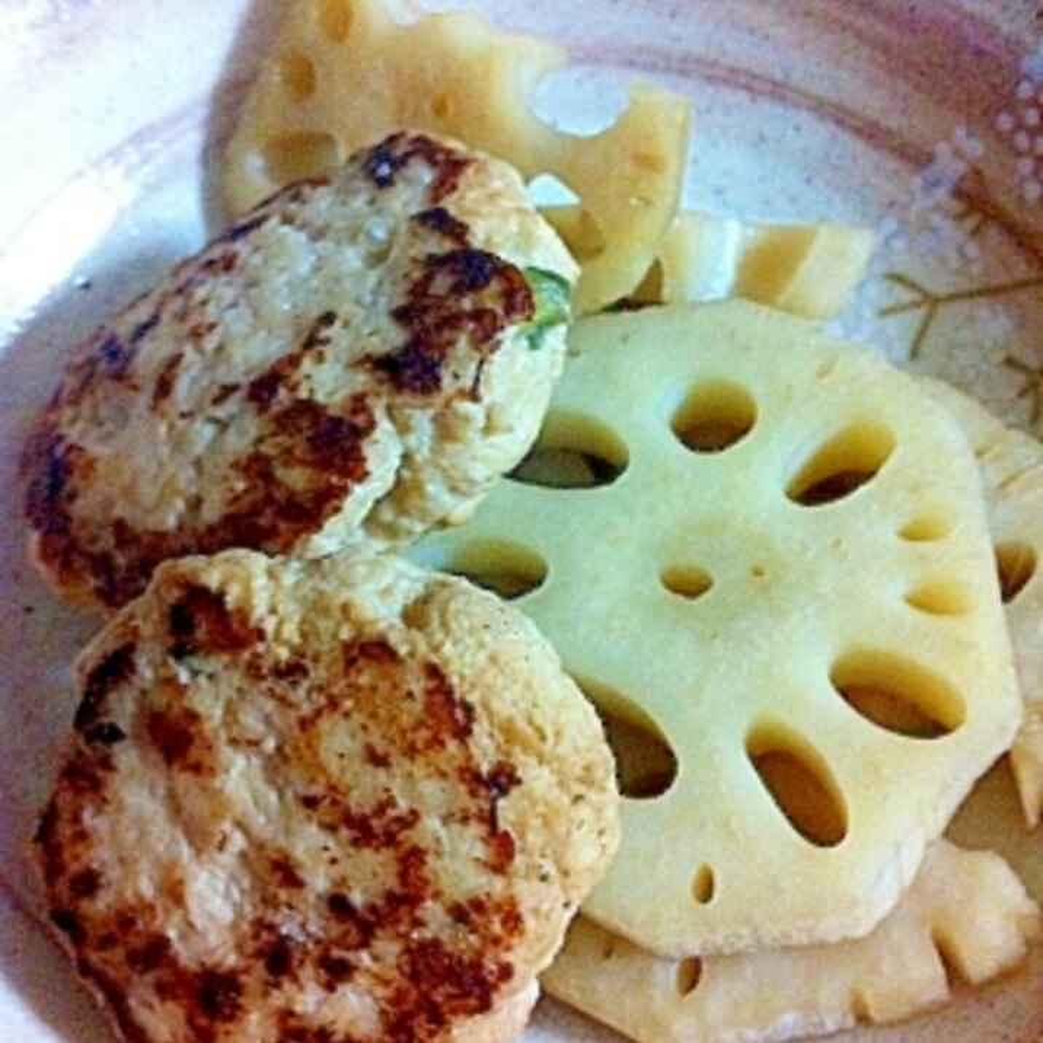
The depth of the green herb flake located at (545, 303) is 24.3 cm.
The point at (634, 800) is at a depth of 24.6 cm.
The direct distance between the sliced lotus root with holes located at (759, 616) and the green herb flake located at (545, 303) works out to 3.6 cm.
The distance from the camera to the sliced lotus root with holes located at (759, 616) is 25.1 cm.
The distance from the camera to the point at (950, 845) is 24.8 cm.
